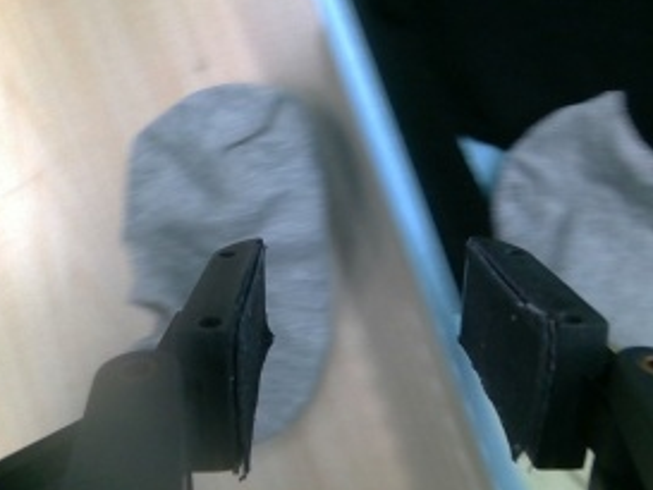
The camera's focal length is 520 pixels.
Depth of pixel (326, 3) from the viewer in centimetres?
13.0 centimeters, roughly.

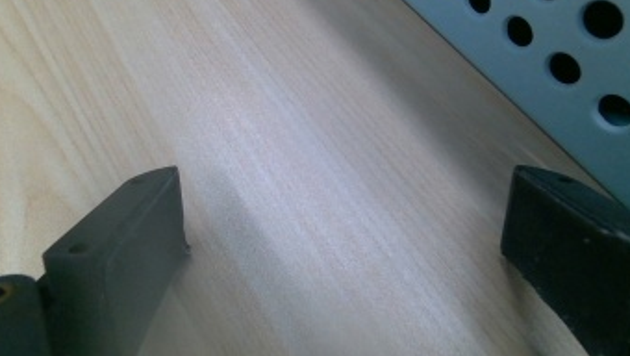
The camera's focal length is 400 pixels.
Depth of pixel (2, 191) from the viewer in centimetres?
10.7 centimeters, roughly.

